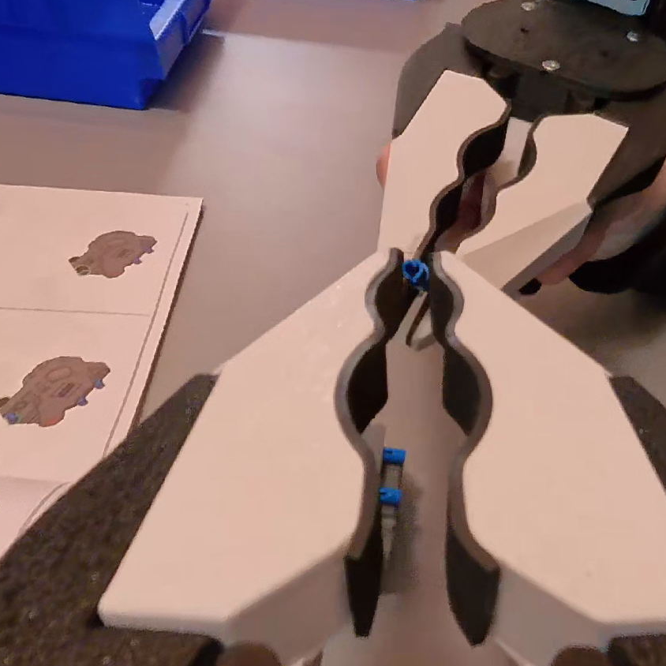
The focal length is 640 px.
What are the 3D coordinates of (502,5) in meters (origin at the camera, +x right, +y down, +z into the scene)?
(0.064, -0.121, 0.227)

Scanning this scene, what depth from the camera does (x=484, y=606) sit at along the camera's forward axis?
72 mm

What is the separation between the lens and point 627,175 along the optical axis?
17.3 cm

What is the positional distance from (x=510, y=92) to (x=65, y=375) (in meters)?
0.21

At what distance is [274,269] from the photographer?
1.131 feet

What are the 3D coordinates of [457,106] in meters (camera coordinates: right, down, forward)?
(0.040, -0.071, 0.195)

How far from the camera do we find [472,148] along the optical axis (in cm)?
18.8

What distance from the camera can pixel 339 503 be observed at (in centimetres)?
7.7

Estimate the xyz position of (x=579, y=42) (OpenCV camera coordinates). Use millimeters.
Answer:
(87, -102, 210)

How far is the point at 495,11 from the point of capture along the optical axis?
8.81 inches

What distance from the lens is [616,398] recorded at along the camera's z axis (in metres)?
0.09

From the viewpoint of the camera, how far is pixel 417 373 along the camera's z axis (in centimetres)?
29.6

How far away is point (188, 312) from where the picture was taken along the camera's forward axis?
319mm
